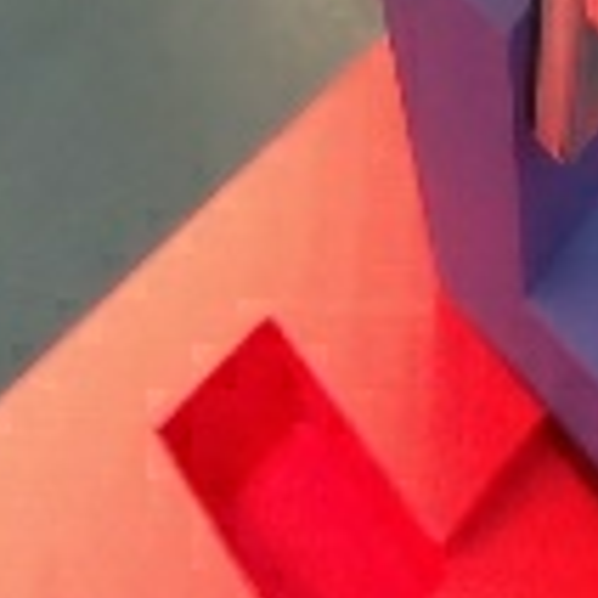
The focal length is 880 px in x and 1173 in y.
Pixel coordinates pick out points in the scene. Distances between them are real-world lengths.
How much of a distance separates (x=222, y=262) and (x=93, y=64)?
13.9 cm

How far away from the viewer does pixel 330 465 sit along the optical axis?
0.821 ft

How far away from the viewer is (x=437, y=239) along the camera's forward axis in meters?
0.196

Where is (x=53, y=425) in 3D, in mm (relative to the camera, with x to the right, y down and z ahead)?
(-57, 22, 223)

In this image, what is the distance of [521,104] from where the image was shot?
133mm

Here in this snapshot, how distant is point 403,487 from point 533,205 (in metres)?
0.064

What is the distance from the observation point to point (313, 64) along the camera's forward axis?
0.325 meters

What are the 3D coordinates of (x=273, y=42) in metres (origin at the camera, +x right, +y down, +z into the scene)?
(-0.009, -0.073, 0.332)

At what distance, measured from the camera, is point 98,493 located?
213 millimetres

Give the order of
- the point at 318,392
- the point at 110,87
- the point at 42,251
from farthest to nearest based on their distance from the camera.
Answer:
the point at 110,87 > the point at 42,251 > the point at 318,392

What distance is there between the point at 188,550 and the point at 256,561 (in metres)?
0.044

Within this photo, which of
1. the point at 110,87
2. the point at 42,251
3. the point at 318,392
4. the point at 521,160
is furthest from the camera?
the point at 110,87

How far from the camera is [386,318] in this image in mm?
217

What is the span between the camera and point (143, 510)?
209 mm

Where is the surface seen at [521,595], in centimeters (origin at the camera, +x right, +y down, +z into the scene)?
(4.9, 4.9, 19.3)

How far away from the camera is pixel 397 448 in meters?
0.203

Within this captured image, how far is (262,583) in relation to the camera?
9.49 inches

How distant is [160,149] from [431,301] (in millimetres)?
139

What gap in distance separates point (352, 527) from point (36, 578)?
0.079 metres

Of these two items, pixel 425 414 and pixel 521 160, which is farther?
pixel 425 414

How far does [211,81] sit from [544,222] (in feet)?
0.624

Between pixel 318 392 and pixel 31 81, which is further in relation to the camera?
pixel 31 81

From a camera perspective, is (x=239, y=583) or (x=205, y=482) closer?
(x=239, y=583)
